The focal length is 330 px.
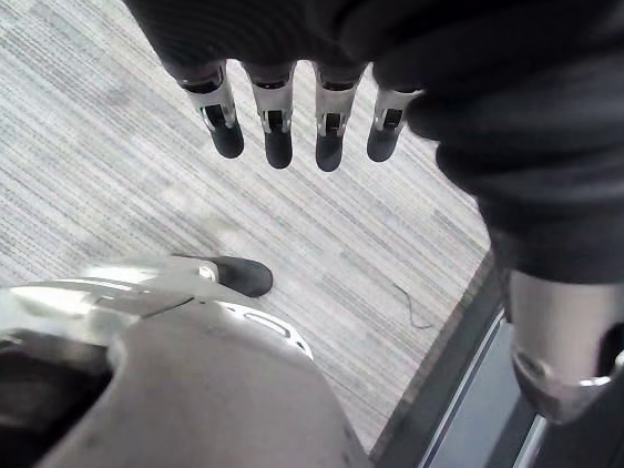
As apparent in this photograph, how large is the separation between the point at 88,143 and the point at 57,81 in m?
0.106

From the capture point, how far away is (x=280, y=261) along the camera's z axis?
596mm

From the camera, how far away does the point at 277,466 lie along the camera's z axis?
84 millimetres

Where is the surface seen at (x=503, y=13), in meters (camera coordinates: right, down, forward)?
(0.027, -0.031, 0.048)

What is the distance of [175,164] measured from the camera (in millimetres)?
567

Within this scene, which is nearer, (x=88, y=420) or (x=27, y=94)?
(x=88, y=420)

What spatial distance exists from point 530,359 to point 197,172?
0.566m

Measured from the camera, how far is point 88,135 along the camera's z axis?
54.2 centimetres

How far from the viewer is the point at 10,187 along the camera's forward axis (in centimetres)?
51.2

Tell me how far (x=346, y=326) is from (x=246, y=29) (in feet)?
1.896

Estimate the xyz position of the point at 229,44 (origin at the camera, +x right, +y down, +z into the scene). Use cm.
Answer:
(-2.1, -4.9, 8.9)

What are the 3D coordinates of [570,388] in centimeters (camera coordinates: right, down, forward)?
(6.1, 3.7, 7.9)

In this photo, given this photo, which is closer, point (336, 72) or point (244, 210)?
point (336, 72)

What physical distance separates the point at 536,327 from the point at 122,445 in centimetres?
9.7

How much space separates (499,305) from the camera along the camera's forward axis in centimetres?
56.2

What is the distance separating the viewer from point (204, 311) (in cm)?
16.2

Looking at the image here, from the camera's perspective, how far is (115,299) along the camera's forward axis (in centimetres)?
14.4

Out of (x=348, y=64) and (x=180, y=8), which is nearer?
(x=180, y=8)

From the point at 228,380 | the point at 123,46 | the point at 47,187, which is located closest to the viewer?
the point at 228,380

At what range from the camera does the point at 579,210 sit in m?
0.058

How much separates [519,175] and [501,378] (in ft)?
1.952

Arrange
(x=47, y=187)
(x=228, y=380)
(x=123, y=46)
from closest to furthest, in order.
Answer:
(x=228, y=380) < (x=47, y=187) < (x=123, y=46)

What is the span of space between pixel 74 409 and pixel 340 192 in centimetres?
57.6
